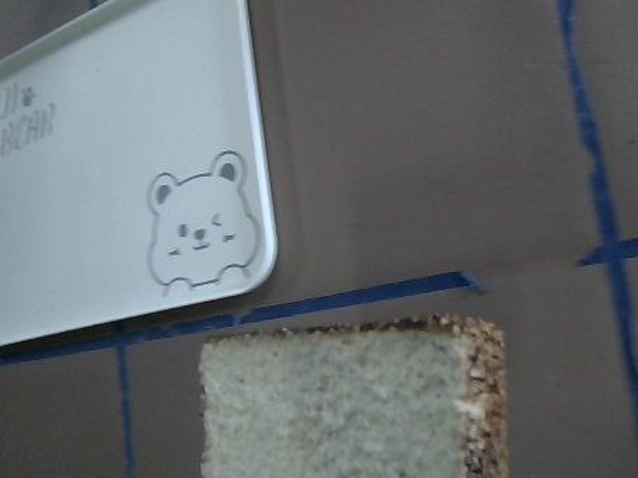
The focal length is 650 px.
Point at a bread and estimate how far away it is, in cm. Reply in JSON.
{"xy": [355, 460], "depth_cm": 15.2}
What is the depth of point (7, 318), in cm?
59.9
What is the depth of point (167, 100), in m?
0.53
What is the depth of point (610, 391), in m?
0.35
